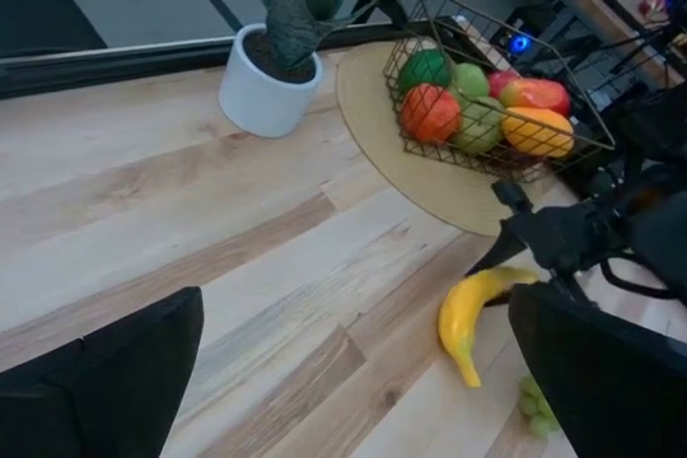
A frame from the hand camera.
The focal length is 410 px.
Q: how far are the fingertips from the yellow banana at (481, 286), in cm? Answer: roughly 34cm
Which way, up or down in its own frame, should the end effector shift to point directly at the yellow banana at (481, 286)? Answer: down
